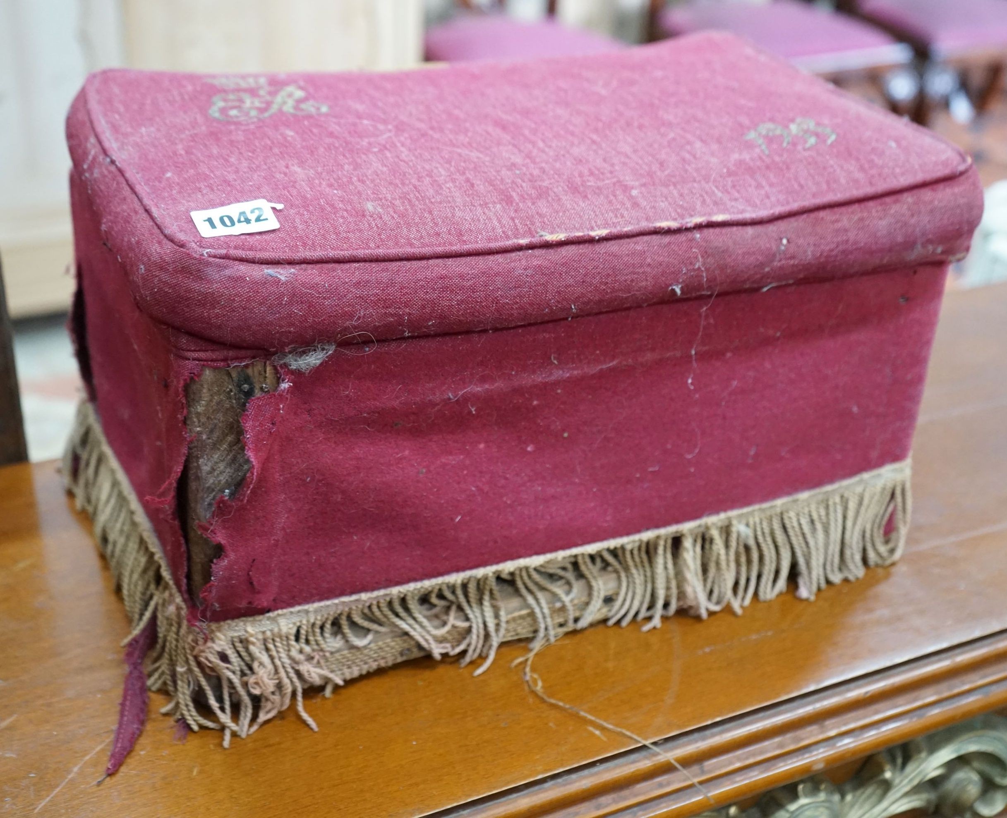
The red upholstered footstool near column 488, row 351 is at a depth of 68.9 centimeters.
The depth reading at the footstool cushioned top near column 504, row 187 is 69.6 centimeters.
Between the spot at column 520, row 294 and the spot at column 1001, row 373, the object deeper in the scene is the spot at column 1001, row 373.
